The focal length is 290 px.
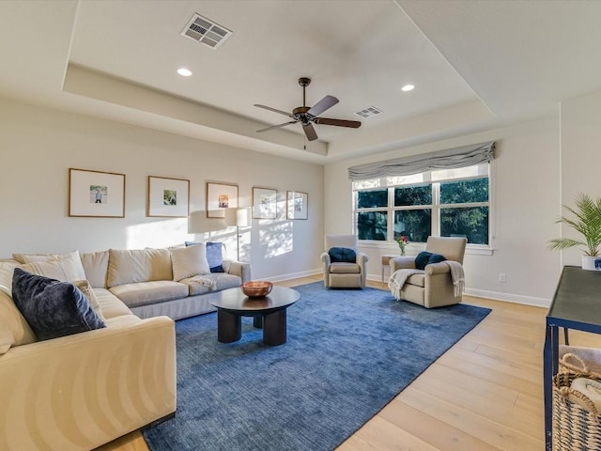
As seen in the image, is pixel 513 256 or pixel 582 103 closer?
pixel 582 103

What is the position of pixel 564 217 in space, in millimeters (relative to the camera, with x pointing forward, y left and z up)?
(3268, -3006, 91)

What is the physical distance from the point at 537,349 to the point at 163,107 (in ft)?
15.7

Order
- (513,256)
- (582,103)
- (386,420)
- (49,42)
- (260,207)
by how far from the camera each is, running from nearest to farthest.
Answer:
(386,420), (49,42), (582,103), (513,256), (260,207)

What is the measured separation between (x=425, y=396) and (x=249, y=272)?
2602 mm

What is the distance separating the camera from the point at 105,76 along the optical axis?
3.20 metres

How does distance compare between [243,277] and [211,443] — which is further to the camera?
[243,277]

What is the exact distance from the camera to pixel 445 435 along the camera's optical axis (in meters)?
1.58

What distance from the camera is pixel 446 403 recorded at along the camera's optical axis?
186 cm

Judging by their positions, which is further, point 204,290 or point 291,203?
point 291,203

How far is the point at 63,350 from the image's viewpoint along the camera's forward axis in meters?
1.35

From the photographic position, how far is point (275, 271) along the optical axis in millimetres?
5707

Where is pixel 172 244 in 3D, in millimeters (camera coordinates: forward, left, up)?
(4355, 1943, -292)

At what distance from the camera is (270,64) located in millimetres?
2971

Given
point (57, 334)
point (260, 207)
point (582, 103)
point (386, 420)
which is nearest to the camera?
point (57, 334)

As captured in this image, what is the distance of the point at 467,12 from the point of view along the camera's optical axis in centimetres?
191

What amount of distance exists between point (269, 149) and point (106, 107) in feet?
8.43

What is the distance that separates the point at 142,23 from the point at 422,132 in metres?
3.85

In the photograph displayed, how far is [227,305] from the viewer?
2607 millimetres

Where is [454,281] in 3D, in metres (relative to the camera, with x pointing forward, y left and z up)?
(3.86, -2.07, -0.75)

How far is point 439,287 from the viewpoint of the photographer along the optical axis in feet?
12.6

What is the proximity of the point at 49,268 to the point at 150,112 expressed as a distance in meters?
2.06

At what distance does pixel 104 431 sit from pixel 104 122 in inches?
144
